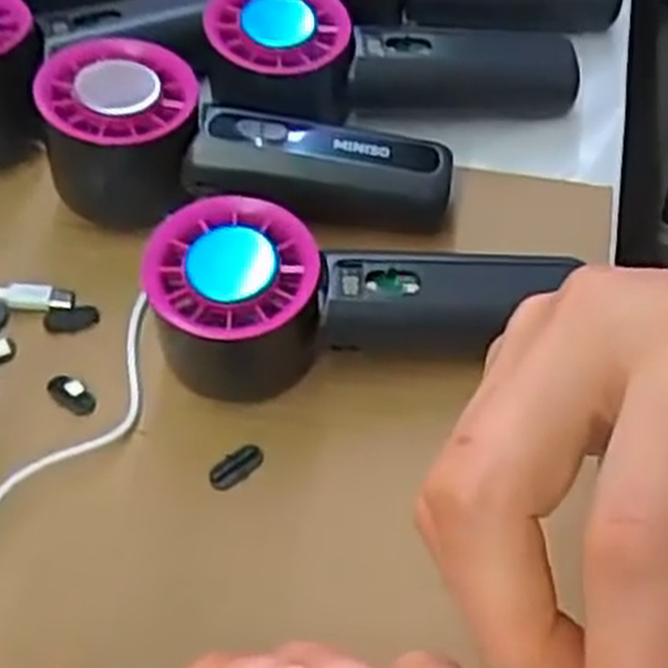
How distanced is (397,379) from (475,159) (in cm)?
12.2

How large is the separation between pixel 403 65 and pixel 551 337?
0.275 metres

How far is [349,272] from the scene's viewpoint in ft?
1.177

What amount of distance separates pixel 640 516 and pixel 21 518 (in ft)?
0.792

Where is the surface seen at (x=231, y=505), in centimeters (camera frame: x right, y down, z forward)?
(-3.3, 5.7, 35.2)

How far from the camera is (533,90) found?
43.7cm

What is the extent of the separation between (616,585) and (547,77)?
33.1cm

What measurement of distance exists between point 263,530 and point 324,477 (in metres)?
0.027

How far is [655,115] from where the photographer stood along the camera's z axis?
3.176 feet

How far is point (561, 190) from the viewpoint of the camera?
0.433 meters

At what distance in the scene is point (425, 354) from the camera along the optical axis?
1.204ft

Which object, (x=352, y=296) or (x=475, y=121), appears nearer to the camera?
(x=352, y=296)

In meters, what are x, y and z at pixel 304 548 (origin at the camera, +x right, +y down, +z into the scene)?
(-0.008, 0.072, 0.351)

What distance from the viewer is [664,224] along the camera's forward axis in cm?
109.7

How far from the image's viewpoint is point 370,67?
41.8 cm

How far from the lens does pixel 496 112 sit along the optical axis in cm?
44.4

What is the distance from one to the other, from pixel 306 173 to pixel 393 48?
0.073 meters

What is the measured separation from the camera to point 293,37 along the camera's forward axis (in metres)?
0.402

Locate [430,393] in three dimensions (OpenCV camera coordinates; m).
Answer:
(0.035, 0.021, 0.361)
